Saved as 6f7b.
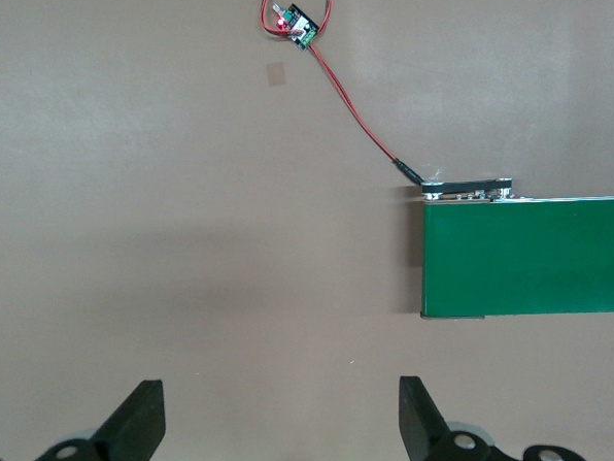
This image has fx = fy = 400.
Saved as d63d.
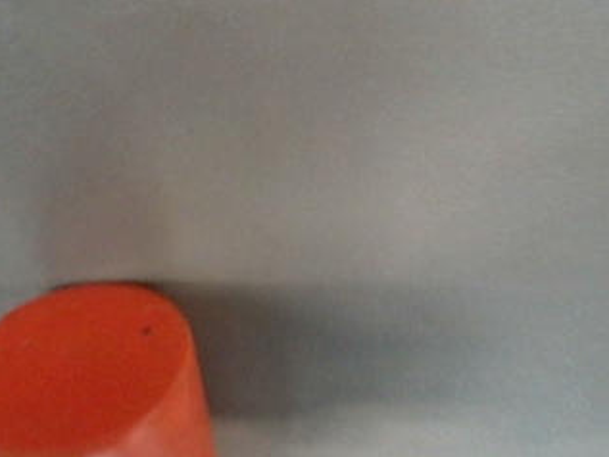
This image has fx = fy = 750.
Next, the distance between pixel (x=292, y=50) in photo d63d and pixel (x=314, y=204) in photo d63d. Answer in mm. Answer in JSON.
{"answer_mm": 31}
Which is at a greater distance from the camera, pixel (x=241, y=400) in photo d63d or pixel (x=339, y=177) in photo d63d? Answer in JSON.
{"answer": "pixel (x=241, y=400) in photo d63d"}
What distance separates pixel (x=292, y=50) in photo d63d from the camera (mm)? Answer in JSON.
{"answer_mm": 124}
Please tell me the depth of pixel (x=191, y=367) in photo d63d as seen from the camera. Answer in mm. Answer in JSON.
{"answer_mm": 139}
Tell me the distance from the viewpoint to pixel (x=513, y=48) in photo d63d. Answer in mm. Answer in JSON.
{"answer_mm": 125}
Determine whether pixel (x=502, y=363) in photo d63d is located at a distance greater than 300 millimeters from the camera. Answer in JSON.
{"answer": false}
